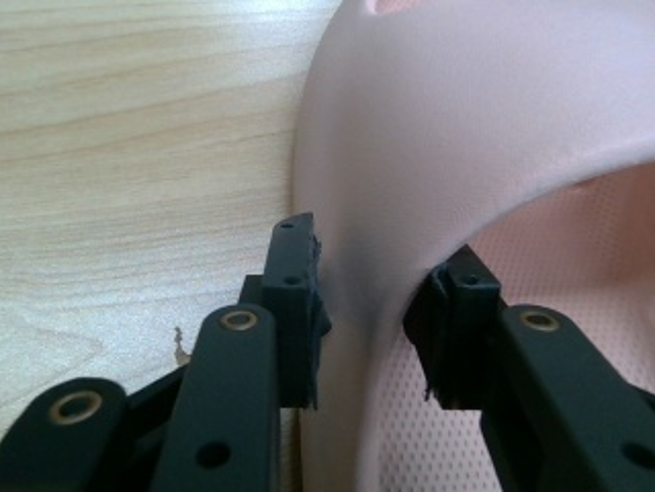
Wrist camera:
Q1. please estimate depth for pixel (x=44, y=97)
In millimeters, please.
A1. 131

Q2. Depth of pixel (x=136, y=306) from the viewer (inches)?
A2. 4.6

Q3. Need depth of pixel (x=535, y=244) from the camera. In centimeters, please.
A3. 14.9

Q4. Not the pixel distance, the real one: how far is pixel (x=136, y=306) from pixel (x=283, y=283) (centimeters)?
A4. 6.1

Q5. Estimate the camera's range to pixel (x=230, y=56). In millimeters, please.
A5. 152

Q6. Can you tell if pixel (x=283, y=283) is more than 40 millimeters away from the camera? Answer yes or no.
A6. yes

